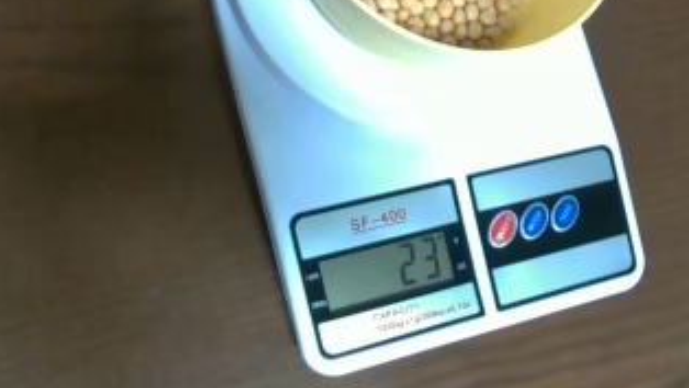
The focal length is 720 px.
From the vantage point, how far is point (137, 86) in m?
0.284

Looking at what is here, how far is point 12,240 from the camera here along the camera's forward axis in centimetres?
26.0

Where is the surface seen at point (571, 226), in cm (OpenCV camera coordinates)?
(9.3, 1.4, 29.2)

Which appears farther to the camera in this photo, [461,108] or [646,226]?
[646,226]

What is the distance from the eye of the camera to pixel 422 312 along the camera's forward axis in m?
0.271

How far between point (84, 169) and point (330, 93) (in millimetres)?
98

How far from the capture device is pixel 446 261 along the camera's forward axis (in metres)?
0.276

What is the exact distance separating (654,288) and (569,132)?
0.083 meters

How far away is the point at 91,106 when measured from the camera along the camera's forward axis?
0.912 ft

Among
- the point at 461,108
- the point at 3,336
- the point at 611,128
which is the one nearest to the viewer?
the point at 3,336

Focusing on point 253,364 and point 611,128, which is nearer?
point 253,364

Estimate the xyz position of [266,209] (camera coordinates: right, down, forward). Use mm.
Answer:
(-29, 6, 265)

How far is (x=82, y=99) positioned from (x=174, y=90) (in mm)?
35

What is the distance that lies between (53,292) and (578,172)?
211 mm

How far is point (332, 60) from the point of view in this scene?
25.9 centimetres

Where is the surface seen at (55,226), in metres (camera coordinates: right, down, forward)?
(-0.107, 0.012, 0.264)

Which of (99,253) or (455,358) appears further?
(455,358)

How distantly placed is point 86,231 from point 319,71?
10.5 centimetres

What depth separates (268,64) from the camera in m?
0.272

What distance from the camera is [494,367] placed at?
0.289m

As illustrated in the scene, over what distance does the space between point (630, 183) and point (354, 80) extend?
0.146m

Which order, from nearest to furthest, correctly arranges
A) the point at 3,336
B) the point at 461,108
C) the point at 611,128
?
the point at 3,336
the point at 461,108
the point at 611,128

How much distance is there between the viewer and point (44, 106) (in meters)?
0.274
